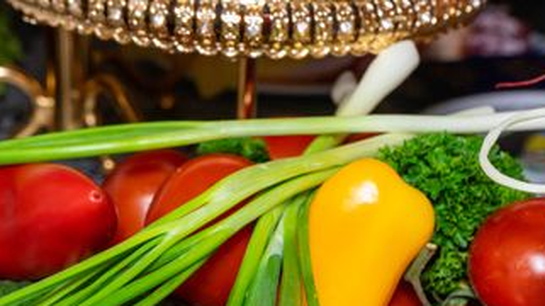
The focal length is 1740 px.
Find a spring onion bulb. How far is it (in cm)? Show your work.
Position in the image: (381, 79)
Opposite edges: (345, 114), (413, 41)
Apparent span = √((413 - 345)² + (114 - 41)²) = 100 px
Physical span ≈ 4.6 cm
Depth = focal length · physical span / apparent span = 1740 · 4.6 / 100 = 80.0 cm
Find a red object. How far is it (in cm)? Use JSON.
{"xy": [22, 220], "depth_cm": 75.0}
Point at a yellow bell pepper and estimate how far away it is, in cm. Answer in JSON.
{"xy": [359, 259], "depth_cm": 69.8}
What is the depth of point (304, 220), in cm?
71.2
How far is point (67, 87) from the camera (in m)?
0.99
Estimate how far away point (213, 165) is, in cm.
75.9
